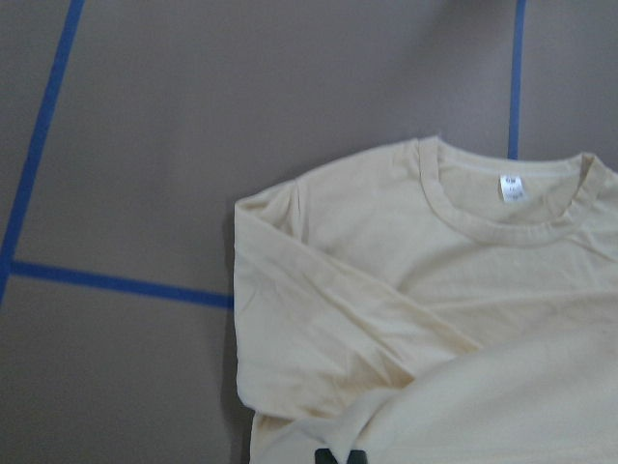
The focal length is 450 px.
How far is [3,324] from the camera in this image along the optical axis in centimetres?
31.6

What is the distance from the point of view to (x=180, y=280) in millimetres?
343

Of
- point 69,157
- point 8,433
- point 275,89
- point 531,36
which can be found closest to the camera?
point 8,433

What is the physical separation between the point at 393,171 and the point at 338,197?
56 millimetres

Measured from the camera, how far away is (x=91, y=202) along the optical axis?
0.341 m

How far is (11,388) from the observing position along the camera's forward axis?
0.309 meters

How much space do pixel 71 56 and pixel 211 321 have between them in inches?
9.44

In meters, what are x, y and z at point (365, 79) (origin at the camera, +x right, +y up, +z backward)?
(0.050, 0.139, -0.404)

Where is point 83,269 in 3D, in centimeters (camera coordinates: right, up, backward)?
(-16.7, -2.6, -33.2)

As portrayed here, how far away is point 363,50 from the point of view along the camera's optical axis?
0.409m

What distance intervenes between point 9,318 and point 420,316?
30.1cm

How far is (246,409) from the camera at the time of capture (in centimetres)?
33.5

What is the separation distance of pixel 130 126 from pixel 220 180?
0.270 feet

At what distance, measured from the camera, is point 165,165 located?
357 mm

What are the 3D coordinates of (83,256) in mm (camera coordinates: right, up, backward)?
(-168, -16, -334)

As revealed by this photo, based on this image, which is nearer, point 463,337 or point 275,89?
point 463,337

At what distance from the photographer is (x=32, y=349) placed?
1.037 ft

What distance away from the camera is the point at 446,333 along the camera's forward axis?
0.350 meters

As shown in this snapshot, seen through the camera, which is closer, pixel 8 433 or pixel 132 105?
pixel 8 433

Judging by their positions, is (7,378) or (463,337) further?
(463,337)

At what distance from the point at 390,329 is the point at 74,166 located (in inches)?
10.64

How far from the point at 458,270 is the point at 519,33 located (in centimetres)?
25.1

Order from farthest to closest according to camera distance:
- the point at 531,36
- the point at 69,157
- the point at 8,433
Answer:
the point at 531,36 → the point at 69,157 → the point at 8,433
